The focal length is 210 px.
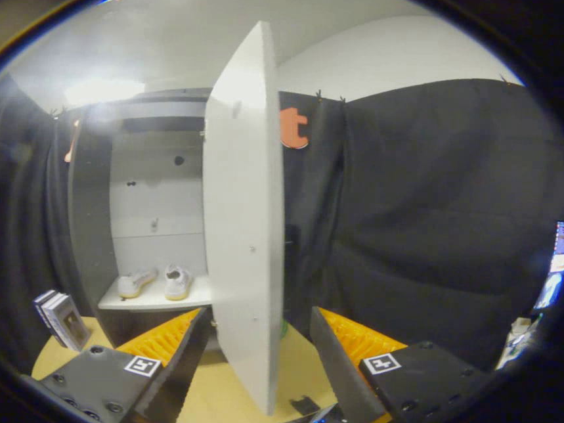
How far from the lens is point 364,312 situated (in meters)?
0.917

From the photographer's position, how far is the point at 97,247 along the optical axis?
455mm

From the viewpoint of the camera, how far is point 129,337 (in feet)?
1.469

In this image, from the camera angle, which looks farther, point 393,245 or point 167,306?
point 393,245

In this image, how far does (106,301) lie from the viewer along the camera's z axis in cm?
38.8

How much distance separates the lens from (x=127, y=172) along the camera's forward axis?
63.2 centimetres

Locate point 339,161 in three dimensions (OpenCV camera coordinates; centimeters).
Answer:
(30.9, -30.4, 109.2)

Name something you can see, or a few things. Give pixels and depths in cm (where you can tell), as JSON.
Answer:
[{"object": "tall dark shoe cabinet", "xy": [92, 205], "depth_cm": 43.9}, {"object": "white shelf", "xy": [154, 303], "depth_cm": 45.2}, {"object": "flat white cabinet door", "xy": [243, 211]}, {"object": "pale wooden tabletop", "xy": [213, 402]}]

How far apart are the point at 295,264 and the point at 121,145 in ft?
3.389

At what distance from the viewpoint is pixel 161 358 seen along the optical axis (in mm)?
65

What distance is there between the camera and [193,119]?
0.567 meters

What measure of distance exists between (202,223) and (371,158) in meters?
0.833

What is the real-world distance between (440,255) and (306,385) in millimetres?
711

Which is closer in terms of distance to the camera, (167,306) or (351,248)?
(167,306)

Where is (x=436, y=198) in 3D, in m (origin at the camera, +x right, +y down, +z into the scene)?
(0.601, -0.070, 0.680)

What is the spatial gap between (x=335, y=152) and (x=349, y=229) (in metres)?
0.460

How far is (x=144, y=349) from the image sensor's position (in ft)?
0.228

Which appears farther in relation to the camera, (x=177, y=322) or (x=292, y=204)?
(x=292, y=204)
